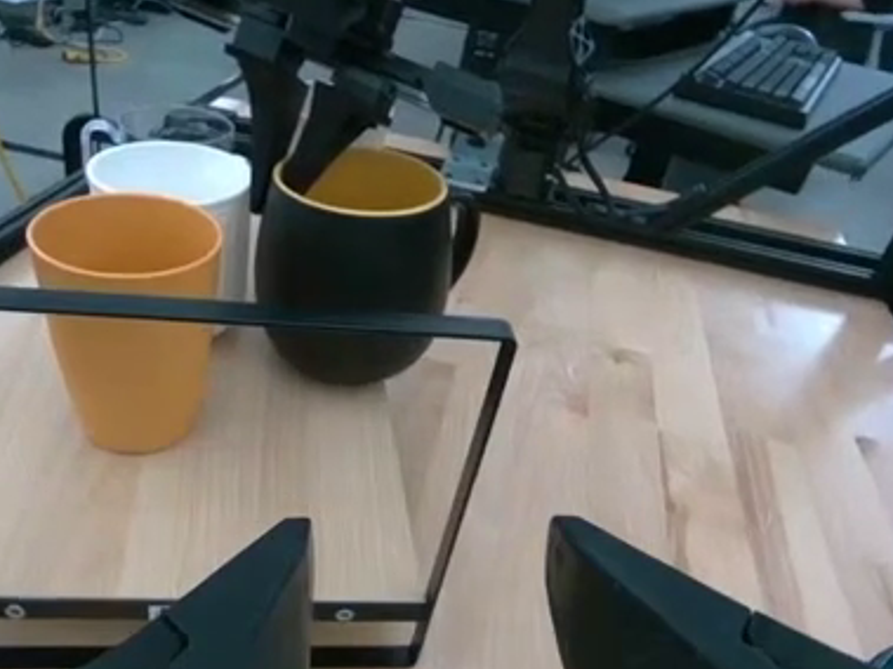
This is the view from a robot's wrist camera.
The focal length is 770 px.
**Question:** right or left: where does the dark matte mug at column 366, row 241 have to go to get to the small orange cup at column 114, row 241?
**Answer:** left

**Question:** Looking at the photo, should the gripper move up or down to increase its distance from the small orange cup at column 114, row 241?
**Answer:** down

